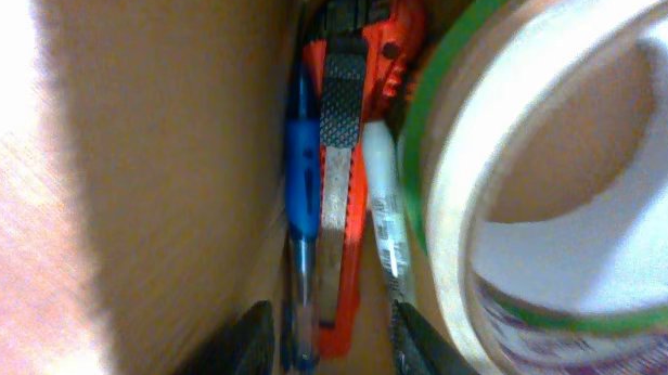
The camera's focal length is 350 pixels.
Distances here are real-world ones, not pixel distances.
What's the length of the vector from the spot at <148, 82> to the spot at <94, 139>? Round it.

4 centimetres

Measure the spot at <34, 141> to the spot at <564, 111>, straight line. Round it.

21 centimetres

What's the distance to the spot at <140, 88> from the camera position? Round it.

14 centimetres

